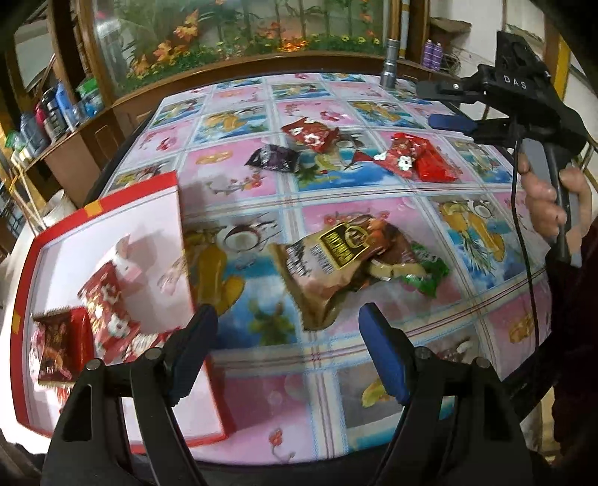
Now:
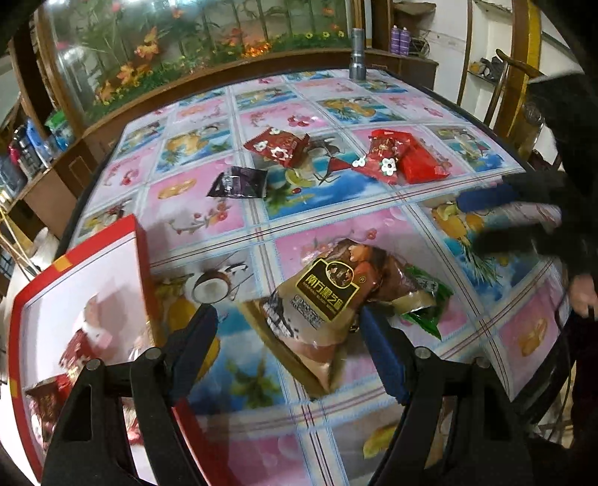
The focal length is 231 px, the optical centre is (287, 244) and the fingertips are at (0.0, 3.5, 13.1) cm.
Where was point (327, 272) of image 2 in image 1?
[346, 233]
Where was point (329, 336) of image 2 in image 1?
[336, 279]
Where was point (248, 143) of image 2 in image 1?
[284, 128]
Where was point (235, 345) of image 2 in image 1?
[258, 288]
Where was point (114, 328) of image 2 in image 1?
[144, 264]
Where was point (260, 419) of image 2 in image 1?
[272, 356]
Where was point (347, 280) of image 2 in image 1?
[361, 242]
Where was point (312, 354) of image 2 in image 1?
[319, 291]
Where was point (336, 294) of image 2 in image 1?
[349, 250]
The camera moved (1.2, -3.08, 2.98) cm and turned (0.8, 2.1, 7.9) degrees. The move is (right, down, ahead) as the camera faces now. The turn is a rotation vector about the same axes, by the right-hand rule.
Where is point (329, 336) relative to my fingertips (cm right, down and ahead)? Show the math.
Same point in image 1: (336, 279)
Lens distortion: too large to triangulate
Estimated depth ≈ 11.8 cm
Right of the camera ≈ 2.3 cm
Down from the camera ≈ 5.0 cm
Offset = (right, down, depth) − fingertips = (2.3, 5.0, 11.8) − (0.0, 3.5, 13.1) = (2.3, 1.5, -1.3) cm
Is that point where the fingertips would close? maybe
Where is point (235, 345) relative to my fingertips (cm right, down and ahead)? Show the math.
Same point in image 1: (258, 288)
Lens distortion: too large to triangulate
Estimated depth ≈ 14.7 cm
Right of the camera ≈ -3.6 cm
Down from the camera ≈ 7.0 cm
Offset = (right, down, depth) − fingertips = (-3.6, 7.0, 14.7) − (0.0, 3.5, 13.1) = (-3.6, 3.5, 1.6) cm
Is that point where the fingertips would close? no
